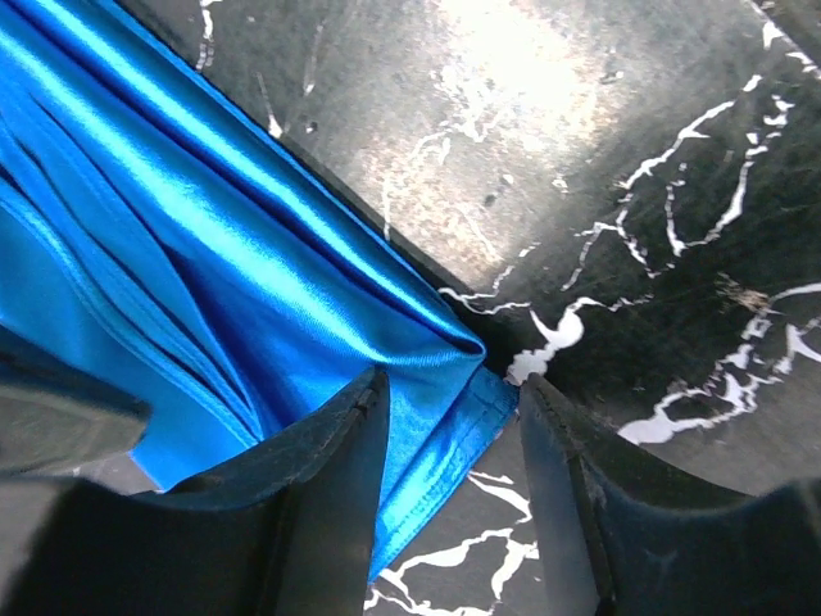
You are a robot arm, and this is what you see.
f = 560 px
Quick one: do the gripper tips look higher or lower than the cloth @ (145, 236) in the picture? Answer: The gripper tips are lower in the picture.
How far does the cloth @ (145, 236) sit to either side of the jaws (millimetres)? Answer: The sideways correction needed to align the end effector with the cloth @ (145, 236) is 99 millimetres to the left.
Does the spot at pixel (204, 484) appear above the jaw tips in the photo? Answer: No.
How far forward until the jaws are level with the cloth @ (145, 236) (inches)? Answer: In the pointing direction, the distance still to close between the jaws and the cloth @ (145, 236) is 1.9 inches.
